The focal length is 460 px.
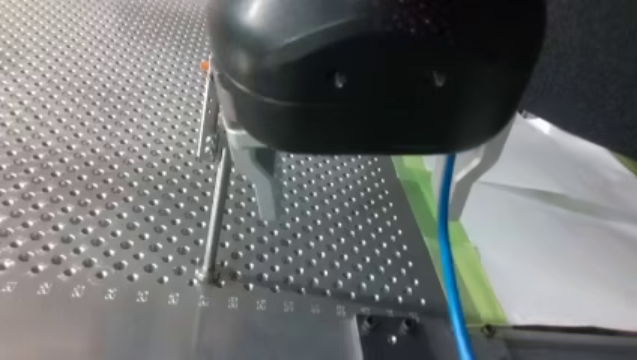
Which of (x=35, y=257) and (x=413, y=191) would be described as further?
(x=413, y=191)

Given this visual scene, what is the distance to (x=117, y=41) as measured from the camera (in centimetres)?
58.9

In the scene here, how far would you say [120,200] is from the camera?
0.372 metres

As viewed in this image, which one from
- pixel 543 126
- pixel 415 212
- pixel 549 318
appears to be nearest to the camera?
pixel 549 318

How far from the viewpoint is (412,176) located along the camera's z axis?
516 mm

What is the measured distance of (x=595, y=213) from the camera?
57.2 centimetres

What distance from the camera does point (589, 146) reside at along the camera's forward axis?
0.761 metres

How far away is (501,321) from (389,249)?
0.352ft

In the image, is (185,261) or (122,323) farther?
(185,261)

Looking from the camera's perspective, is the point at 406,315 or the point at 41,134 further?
the point at 41,134

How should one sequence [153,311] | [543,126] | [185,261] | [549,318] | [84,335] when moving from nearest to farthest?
[84,335], [153,311], [185,261], [549,318], [543,126]

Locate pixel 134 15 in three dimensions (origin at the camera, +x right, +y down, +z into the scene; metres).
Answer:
(-0.274, -0.259, 0.663)

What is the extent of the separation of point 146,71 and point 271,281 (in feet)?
1.114

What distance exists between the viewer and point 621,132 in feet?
2.430

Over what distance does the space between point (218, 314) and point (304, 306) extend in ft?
0.204

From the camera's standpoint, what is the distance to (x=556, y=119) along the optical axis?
2.630 feet

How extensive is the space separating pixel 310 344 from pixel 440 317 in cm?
11.4

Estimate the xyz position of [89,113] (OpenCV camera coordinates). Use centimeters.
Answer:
(-23.2, -8.0, 45.4)

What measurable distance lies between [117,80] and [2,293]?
11.82 inches

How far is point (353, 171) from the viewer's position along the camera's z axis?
1.620ft

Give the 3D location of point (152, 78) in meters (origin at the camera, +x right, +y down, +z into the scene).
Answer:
(-0.201, -0.136, 0.538)

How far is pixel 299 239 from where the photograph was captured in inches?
15.34

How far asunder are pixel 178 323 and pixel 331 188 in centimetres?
21.0
